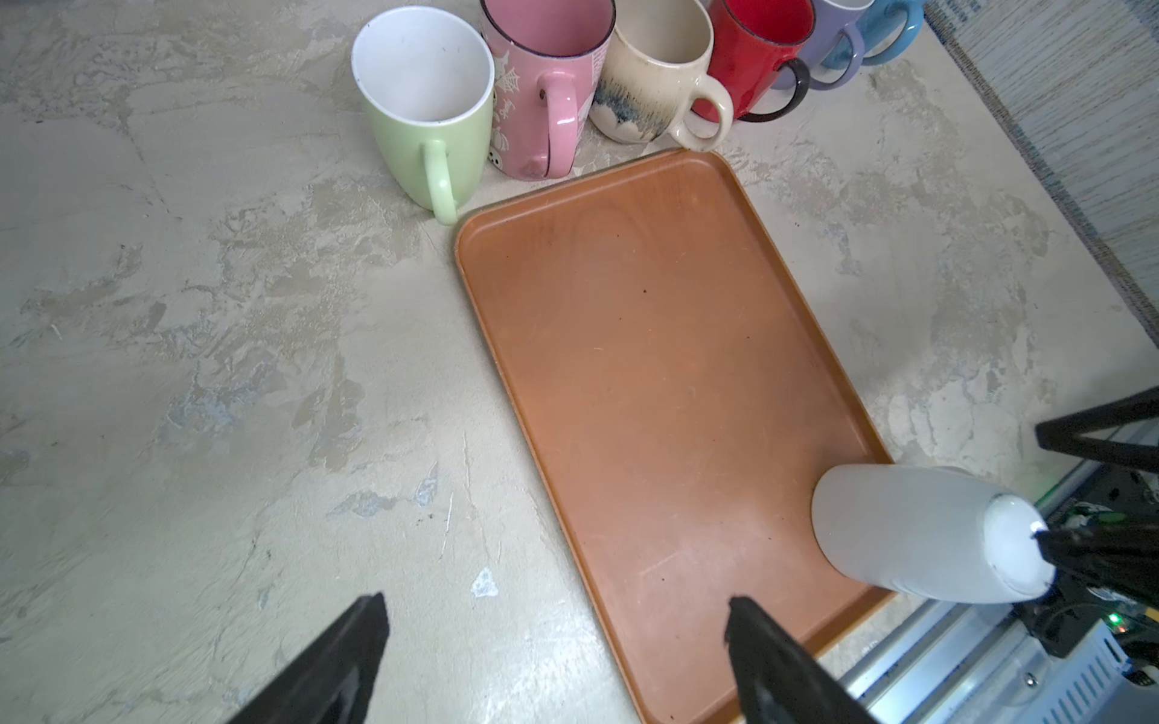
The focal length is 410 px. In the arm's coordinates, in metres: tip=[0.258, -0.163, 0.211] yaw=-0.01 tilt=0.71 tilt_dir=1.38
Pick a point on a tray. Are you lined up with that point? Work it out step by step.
Tray: at (690, 411)
Spot straight below the gripper: (508, 494)
Offset right in the picture ~ 0.142 m
Offset up in the picture ~ 0.055 m
Picture right, in the arm's axes = (cos(yaw), sin(yaw)) = (cos(-0.01), sin(-0.01)) = (1.000, -0.010)
Picture up, in the arm's axes = (-sin(yaw), cos(yaw)) = (0.010, 1.000)
Move = offset right * picture right + offset up * picture up = 0.142 * (1.000, -0.010) + 0.055 * (0.010, 1.000) = (0.143, 0.054) m
Goal = tip + move = (0.258, -0.163) + (0.143, 0.054) = (0.401, -0.109) m
Length of the move = sqrt(0.143**2 + 0.054**2) = 0.153 m
Lined up (within 0.02 m)? 0.153 >= 0.02, so no
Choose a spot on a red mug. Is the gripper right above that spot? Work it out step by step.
Red mug: at (758, 41)
Spot straight below the gripper: (508, 494)
Offset right in the picture ~ 0.190 m
Offset up in the picture ~ 0.323 m
Picture right, in the arm's axes = (cos(yaw), sin(yaw)) = (cos(-0.01), sin(-0.01)) = (1.000, -0.010)
Picture up, in the arm's axes = (-sin(yaw), cos(yaw)) = (0.010, 1.000)
Move = offset right * picture right + offset up * picture up = 0.190 * (1.000, -0.010) + 0.323 * (0.010, 1.000) = (0.193, 0.321) m
Goal = tip + move = (0.258, -0.163) + (0.193, 0.321) = (0.451, 0.158) m
Length of the move = sqrt(0.193**2 + 0.321**2) = 0.375 m
Lined up (within 0.02 m)? 0.375 >= 0.02, so no
